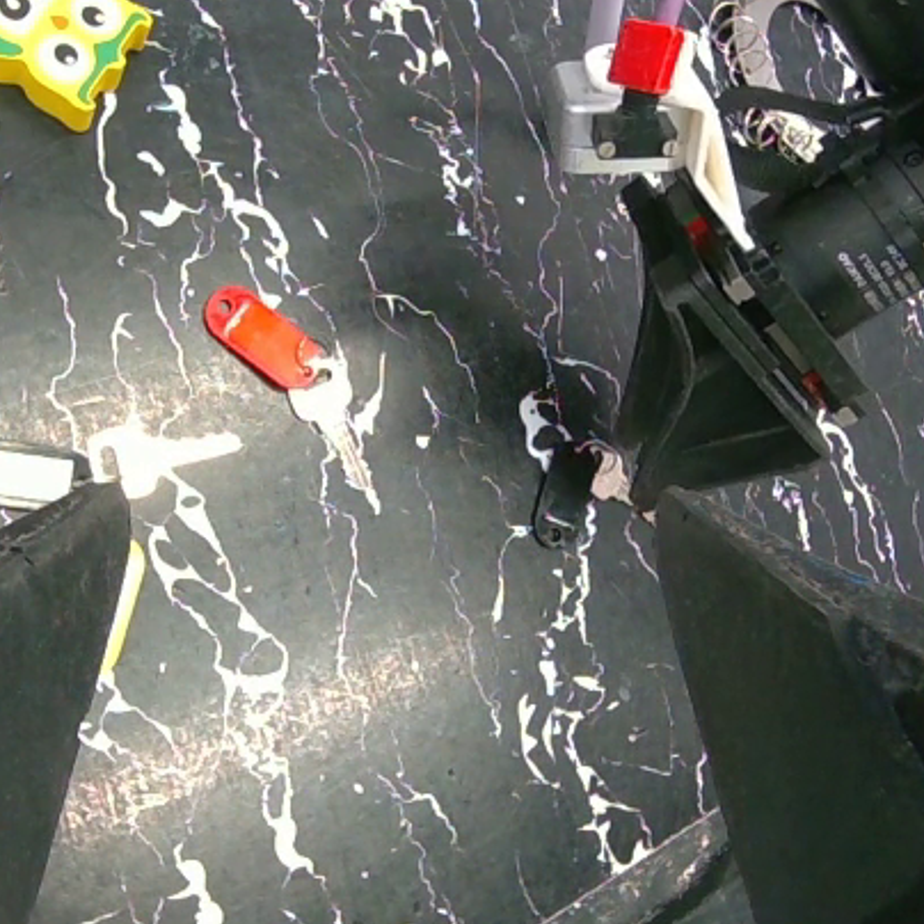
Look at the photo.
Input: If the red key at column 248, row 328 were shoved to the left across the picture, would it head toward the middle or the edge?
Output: the edge
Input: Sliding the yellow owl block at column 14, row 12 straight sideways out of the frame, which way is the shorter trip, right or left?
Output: left
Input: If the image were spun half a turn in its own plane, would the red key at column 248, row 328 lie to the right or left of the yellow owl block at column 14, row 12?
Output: left
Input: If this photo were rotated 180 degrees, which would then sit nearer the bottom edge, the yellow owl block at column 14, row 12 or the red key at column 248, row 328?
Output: the yellow owl block
